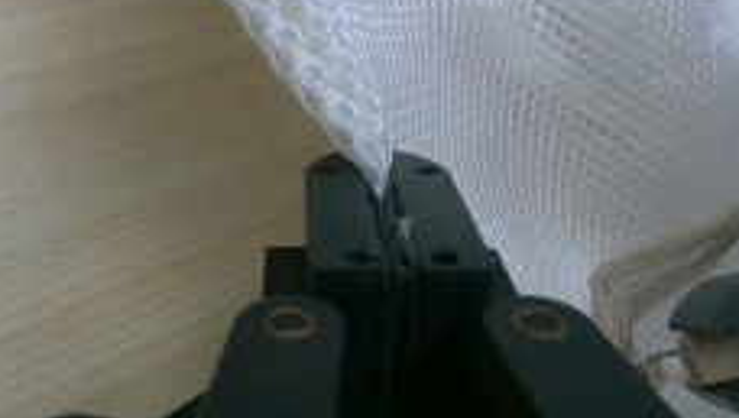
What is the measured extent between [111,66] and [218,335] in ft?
0.195

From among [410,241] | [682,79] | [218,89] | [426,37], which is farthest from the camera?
[682,79]

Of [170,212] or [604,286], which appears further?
[604,286]

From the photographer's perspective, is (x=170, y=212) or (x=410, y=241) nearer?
(x=410, y=241)

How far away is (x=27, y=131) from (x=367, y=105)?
68 mm

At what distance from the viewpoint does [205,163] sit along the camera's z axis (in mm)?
149

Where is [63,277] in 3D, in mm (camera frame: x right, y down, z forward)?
(-56, 12, 126)

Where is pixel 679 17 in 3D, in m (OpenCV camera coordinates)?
(0.089, -0.055, 0.206)

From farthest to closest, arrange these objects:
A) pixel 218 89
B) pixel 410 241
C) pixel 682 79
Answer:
pixel 682 79 > pixel 218 89 > pixel 410 241

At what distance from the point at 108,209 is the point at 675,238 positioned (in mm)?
155

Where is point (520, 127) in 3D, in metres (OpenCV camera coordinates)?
(0.040, -0.022, 0.193)

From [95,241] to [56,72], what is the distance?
0.034 metres

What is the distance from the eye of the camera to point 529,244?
0.187 metres

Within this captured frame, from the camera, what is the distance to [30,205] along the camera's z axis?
12.5 cm

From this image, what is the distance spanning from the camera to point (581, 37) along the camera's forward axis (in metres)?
0.199

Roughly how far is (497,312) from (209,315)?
84 mm

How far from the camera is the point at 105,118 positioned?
13.7 cm

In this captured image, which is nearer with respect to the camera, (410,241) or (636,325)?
(410,241)

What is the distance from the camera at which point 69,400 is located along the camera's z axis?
0.123 meters

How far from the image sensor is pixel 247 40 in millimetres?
162

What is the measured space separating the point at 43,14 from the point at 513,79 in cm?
12.0

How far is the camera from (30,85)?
5.06 inches

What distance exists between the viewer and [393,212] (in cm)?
9.5
